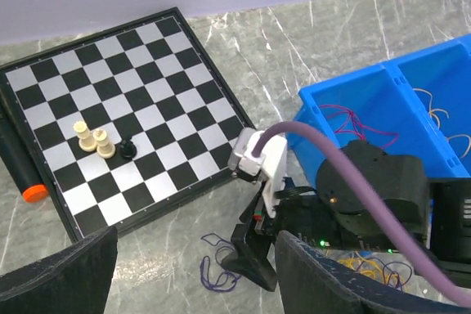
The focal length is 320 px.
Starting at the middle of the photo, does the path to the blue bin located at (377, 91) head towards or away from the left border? away from
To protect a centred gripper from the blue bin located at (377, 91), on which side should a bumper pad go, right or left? right
